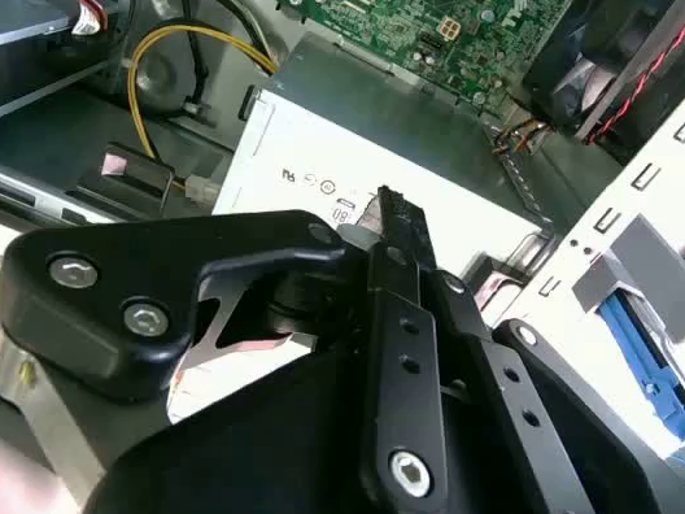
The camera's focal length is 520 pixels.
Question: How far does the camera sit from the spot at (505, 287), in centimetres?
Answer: 22.7 cm or so.

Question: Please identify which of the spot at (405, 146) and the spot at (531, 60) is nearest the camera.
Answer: The nearer one is the spot at (405, 146).

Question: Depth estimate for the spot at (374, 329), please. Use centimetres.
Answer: About 9.0 cm from the camera.

